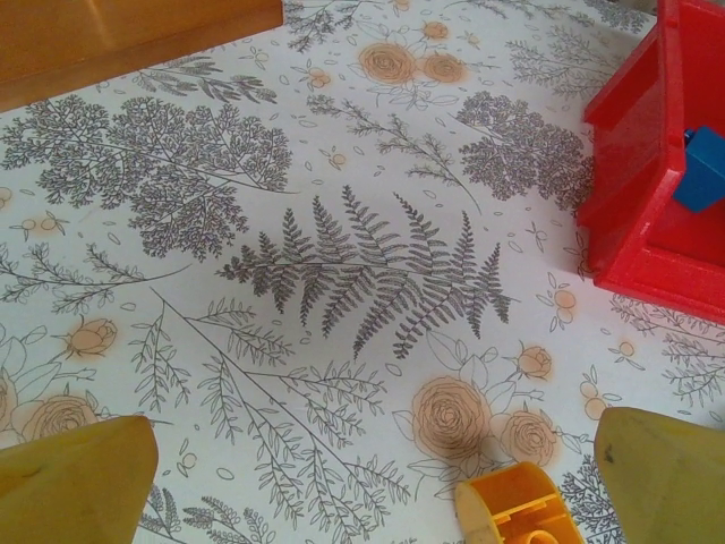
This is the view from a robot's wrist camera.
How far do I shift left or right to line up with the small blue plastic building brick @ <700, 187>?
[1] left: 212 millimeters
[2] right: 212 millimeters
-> 2
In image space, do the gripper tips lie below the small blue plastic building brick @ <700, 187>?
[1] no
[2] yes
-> 2
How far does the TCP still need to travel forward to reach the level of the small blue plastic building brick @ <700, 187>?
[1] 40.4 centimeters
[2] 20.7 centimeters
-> 2
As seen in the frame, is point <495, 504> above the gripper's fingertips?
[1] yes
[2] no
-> 2
